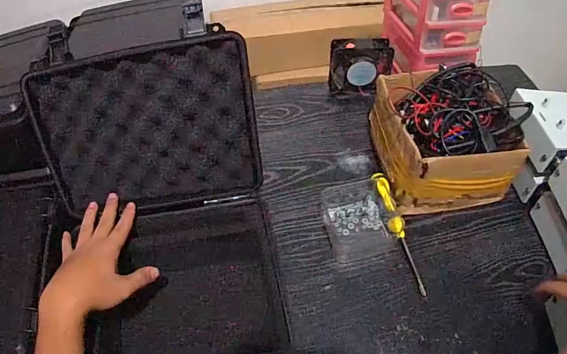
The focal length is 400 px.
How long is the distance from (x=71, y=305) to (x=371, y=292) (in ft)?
1.279

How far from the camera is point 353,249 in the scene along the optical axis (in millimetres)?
589

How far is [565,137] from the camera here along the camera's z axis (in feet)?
1.731

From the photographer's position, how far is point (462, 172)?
0.535 m

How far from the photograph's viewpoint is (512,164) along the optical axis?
54.4 centimetres

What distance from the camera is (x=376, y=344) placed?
0.497m

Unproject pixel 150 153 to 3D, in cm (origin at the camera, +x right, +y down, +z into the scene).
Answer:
(-16.7, -2.9, 48.7)

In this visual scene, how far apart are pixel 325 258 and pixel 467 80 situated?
37.7 centimetres

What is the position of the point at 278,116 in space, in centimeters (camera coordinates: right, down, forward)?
(-1.0, -11.8, 77.9)

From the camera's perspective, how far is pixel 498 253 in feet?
1.858

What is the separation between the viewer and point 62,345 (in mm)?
346

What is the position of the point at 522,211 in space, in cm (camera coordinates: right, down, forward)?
(42.2, 6.7, 61.9)

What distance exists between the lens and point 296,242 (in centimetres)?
60.3

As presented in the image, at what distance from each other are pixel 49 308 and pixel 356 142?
1.865ft

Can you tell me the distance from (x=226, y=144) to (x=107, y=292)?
0.230 meters

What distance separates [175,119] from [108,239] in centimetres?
17.1

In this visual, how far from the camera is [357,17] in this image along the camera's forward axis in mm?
1078

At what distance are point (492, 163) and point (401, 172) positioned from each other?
0.460ft
